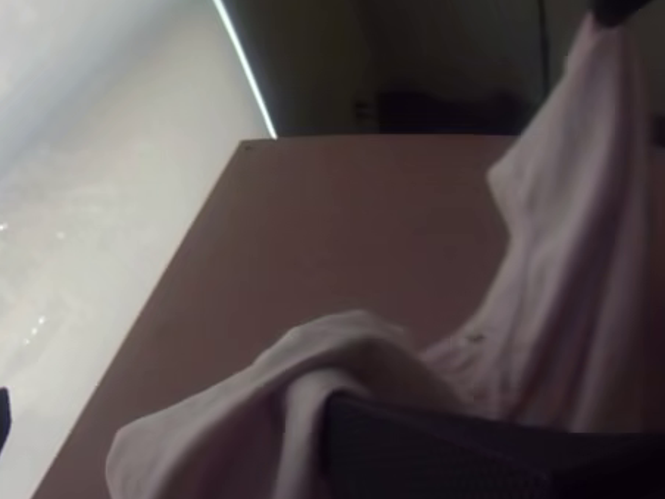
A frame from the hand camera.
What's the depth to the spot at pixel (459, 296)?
43.3 cm
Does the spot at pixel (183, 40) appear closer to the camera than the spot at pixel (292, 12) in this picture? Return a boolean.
True
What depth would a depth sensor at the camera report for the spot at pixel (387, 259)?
47.9 cm
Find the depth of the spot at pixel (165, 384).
42.7 cm
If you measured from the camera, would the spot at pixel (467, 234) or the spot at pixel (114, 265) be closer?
The spot at pixel (467, 234)
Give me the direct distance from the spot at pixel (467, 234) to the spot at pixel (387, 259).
8.3 cm
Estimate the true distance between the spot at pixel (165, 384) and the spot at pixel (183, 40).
55.9 cm
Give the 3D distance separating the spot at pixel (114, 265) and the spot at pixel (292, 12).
78.6 cm
